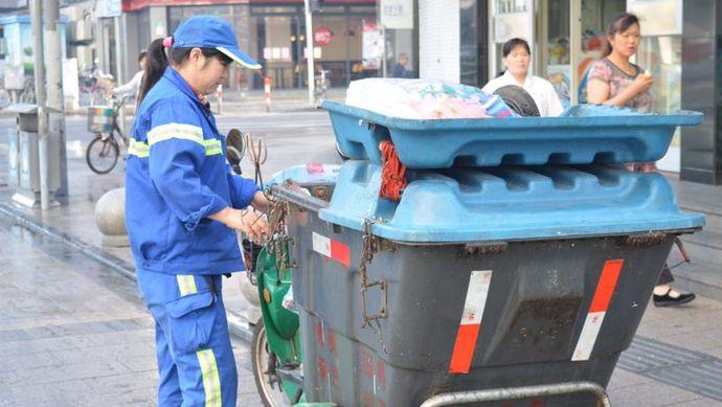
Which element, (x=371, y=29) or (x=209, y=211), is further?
(x=371, y=29)

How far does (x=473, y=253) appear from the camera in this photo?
363 centimetres

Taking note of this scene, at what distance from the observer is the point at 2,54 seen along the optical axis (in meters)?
43.7

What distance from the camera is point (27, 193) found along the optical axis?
45.5 feet

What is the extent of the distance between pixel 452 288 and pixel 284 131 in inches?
887

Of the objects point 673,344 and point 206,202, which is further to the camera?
point 673,344

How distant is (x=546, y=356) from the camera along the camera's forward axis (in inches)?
155

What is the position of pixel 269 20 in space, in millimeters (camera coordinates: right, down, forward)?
(-3663, -7327, 48406)

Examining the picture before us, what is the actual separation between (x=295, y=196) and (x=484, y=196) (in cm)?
91

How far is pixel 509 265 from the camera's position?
12.2 feet

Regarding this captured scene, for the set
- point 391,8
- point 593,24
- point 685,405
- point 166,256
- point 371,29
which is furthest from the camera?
point 371,29

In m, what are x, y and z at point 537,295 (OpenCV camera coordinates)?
(0.55, 0.29, 3.77)

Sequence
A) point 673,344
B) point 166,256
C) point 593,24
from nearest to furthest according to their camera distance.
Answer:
1. point 166,256
2. point 673,344
3. point 593,24

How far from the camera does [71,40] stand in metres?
28.2

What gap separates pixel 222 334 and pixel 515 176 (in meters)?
1.25

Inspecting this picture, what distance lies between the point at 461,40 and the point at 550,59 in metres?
1.64

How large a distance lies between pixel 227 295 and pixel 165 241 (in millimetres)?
4336

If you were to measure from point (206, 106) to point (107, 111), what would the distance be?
1382cm

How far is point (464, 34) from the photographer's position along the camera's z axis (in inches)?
636

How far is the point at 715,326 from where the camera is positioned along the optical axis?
280 inches

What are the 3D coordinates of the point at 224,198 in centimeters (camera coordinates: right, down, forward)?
(-51, -2, 456)

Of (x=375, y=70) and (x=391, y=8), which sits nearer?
(x=391, y=8)

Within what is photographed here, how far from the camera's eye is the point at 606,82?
7.19m
